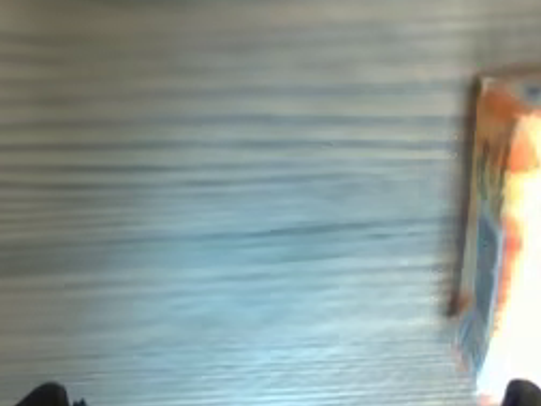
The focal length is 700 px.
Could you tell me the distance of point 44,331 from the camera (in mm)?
178

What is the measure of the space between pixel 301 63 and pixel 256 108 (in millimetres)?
14

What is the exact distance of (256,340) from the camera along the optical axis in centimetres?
18.3

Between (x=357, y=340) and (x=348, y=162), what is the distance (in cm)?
5.2

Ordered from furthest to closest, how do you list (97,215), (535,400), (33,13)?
1. (97,215)
2. (33,13)
3. (535,400)

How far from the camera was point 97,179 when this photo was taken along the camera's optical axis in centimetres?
15.8

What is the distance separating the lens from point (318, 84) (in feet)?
0.490

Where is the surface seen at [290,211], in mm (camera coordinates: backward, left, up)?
(-164, -5, -2)

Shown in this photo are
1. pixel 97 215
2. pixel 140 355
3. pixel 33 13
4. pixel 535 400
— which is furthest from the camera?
pixel 140 355

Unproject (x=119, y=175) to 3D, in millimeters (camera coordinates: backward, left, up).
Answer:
(-157, 34, 6)

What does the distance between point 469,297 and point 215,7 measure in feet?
0.301

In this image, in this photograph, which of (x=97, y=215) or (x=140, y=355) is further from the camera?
(x=140, y=355)

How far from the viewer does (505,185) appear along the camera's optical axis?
13.6 centimetres

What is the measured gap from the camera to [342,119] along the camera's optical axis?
153 mm

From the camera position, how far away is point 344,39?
0.145m

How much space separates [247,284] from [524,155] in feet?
0.244

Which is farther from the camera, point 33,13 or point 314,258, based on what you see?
point 314,258

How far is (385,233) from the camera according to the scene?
16.9 cm

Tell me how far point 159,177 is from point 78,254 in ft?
0.095

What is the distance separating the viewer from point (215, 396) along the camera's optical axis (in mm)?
192

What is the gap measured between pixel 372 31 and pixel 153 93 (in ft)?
0.158

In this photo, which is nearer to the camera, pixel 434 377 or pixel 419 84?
pixel 419 84

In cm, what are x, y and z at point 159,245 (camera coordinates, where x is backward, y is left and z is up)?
(-16.7, 2.6, -1.0)
